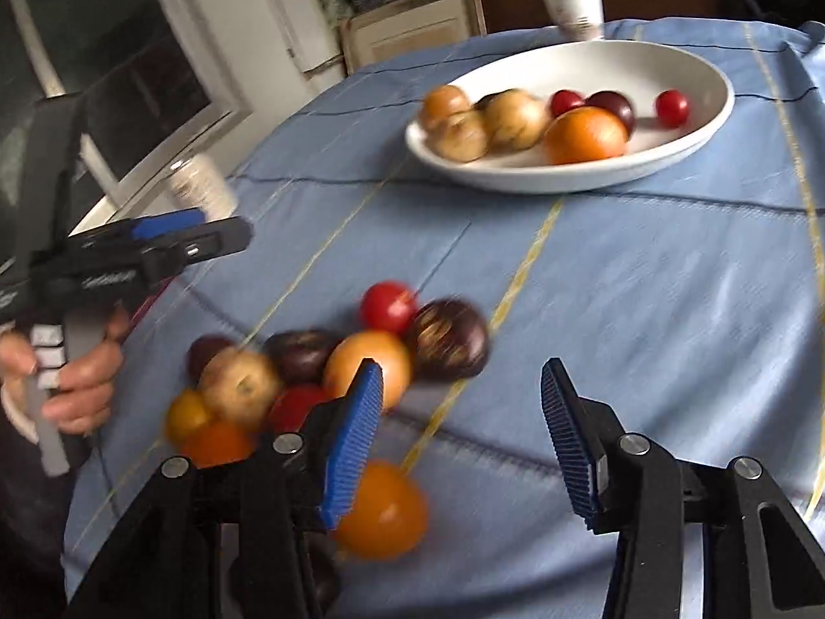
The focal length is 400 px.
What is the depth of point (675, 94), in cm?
23.3
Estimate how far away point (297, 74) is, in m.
1.402
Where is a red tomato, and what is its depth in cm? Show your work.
Location: (390, 303)
Endpoints: (361, 301), (416, 310)
Span in the image = √((416 − 361)² + (310 − 301)²) = 56 px
True span ≈ 2.7 cm
Depth = focal length × true span / span in the image = 400 × 2.7 / 56 = 19.3 cm
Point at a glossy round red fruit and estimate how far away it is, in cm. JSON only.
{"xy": [286, 417], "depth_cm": 15.3}
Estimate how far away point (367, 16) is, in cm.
137.8
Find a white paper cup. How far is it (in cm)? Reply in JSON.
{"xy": [574, 8], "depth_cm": 39.1}
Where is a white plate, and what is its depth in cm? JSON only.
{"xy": [639, 69], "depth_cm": 31.8}
